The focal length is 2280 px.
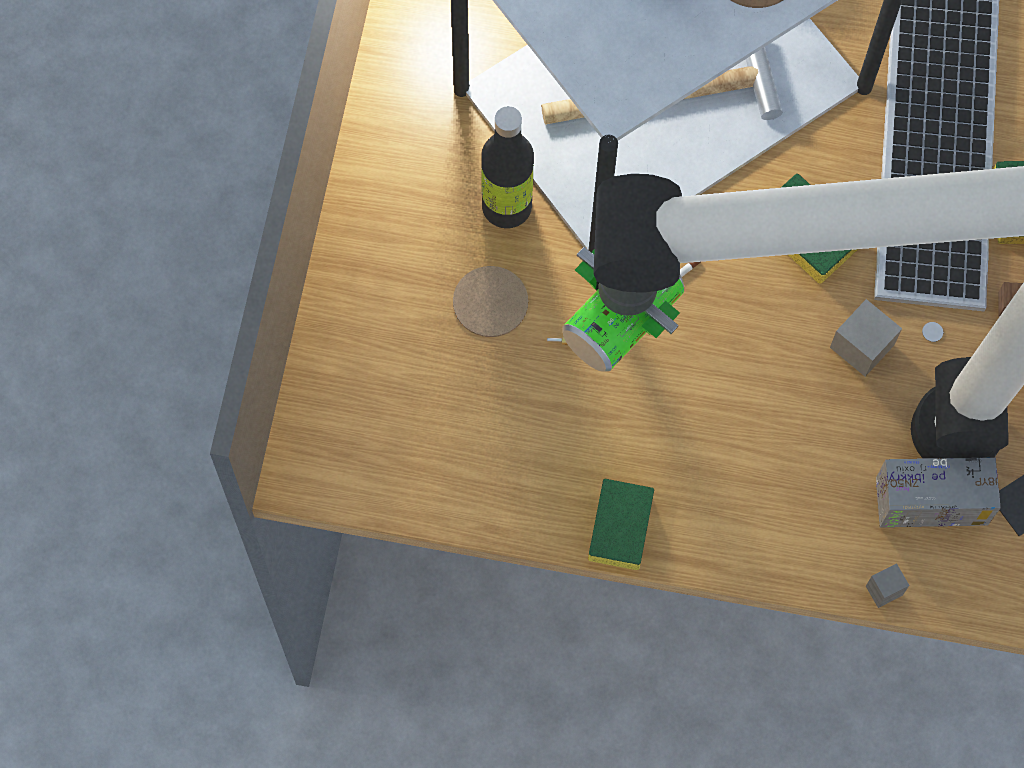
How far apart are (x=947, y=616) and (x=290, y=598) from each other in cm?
92.4

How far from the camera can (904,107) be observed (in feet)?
9.028

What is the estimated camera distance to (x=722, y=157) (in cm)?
273.5

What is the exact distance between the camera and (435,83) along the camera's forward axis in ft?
9.109

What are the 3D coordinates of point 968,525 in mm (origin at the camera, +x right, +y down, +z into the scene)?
(518, 161, 2589)

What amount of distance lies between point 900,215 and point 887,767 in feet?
5.081

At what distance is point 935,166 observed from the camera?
272.5 centimetres

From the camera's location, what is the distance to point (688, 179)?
2725 mm

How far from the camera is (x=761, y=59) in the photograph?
108.31 inches

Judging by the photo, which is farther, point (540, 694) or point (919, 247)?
point (540, 694)

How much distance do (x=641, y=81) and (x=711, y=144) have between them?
1.111ft

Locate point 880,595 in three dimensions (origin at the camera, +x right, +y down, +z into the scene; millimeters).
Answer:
(408, 234, 2526)

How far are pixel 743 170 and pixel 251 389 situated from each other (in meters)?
0.684

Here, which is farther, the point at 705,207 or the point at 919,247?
the point at 919,247

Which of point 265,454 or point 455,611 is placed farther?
point 455,611

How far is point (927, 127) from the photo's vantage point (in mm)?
2743

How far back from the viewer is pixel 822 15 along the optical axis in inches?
110.74
